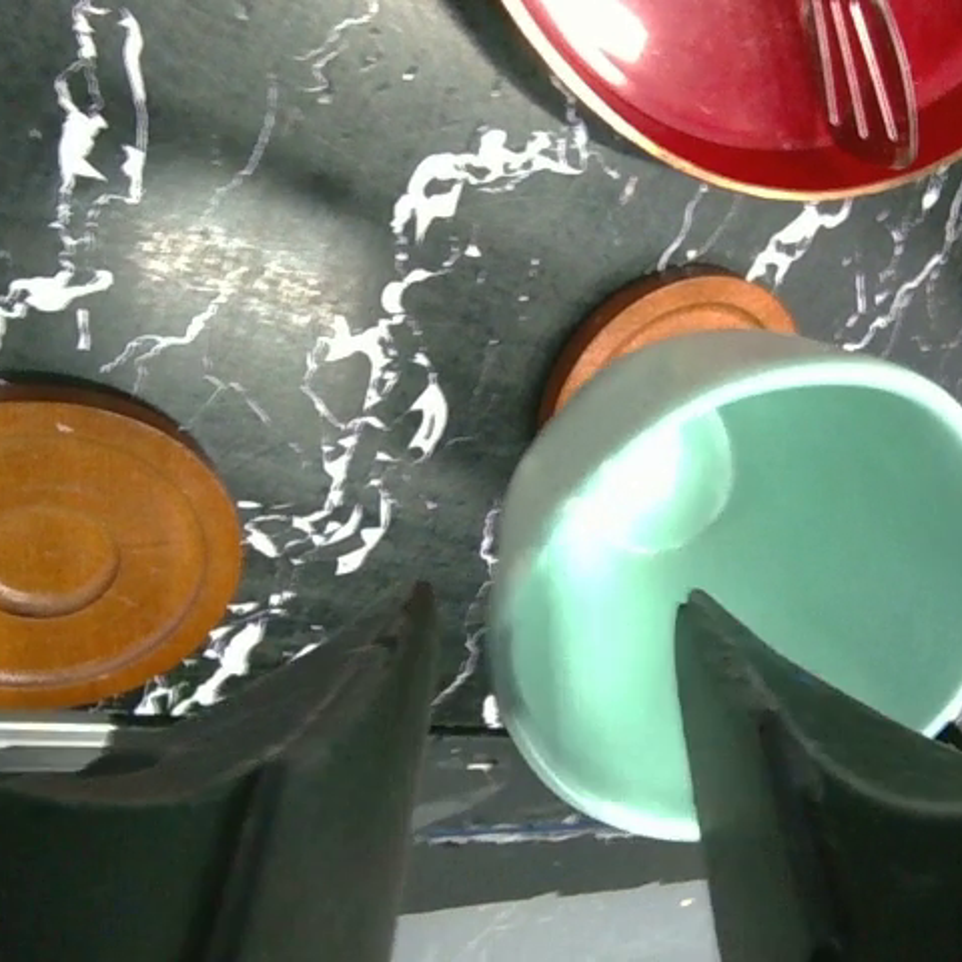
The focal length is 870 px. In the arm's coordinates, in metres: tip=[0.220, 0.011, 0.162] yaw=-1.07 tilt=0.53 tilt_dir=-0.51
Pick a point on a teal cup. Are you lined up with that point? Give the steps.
Teal cup: pixel (758, 469)
Where the gripper would land: (549, 592)
Error right in the image ≈ 0.053 m
Error up in the image ≈ 0.003 m
Image right, in the arm's axes = (cos(yaw), sin(yaw)) = (cos(-1.07), sin(-1.07)) = (0.480, -0.877)
Image up, in the arm's axes = (-sin(yaw), cos(yaw)) = (0.877, 0.480)
Move = error right × image right + error up × image up = 0.053 × (0.480, -0.877) + 0.003 × (0.877, 0.480) = (0.028, -0.045) m
New position = tip + move = (0.220, 0.011) + (0.028, -0.045) = (0.248, -0.034) m
Length of the move = √(0.028² + (-0.045)²) = 0.053 m
Lined up (within 0.02 m)? 0.053 ≥ 0.02, so no
